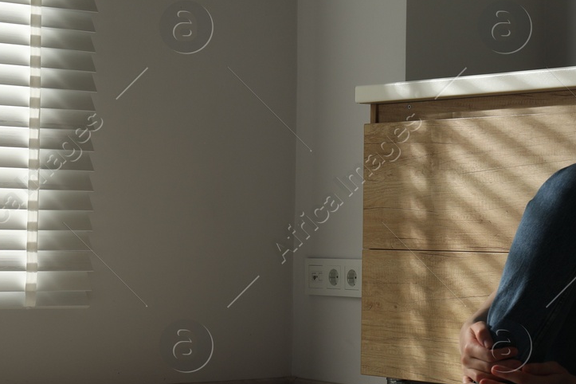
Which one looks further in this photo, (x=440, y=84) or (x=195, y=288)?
(x=195, y=288)

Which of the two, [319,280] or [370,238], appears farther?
[319,280]

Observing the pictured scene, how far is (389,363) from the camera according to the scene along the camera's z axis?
2242 millimetres

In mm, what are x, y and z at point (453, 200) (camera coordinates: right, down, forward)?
(320, 16, 2119)

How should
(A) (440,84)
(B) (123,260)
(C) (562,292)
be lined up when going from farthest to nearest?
(B) (123,260) > (A) (440,84) > (C) (562,292)

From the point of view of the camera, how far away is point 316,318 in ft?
8.94

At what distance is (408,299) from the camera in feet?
7.23

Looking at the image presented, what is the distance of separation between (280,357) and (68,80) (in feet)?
2.82

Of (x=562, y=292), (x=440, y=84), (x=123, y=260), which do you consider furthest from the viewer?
(x=123, y=260)

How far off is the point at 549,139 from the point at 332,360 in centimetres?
94

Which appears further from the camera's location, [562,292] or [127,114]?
[127,114]

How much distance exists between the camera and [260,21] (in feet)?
9.07

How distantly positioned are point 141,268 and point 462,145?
86 cm

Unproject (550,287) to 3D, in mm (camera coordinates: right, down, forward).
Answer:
(335, 121, 1395)

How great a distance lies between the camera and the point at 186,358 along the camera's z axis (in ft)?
8.64

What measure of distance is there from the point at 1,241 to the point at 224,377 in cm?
63

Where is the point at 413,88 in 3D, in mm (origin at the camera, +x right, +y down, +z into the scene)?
(250, -206, 2196)

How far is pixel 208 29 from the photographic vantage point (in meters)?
2.67

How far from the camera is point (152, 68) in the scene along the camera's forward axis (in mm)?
2593

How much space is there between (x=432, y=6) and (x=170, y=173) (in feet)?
2.38

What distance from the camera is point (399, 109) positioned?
227cm

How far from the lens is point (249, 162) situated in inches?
108

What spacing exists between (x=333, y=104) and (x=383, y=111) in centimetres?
41
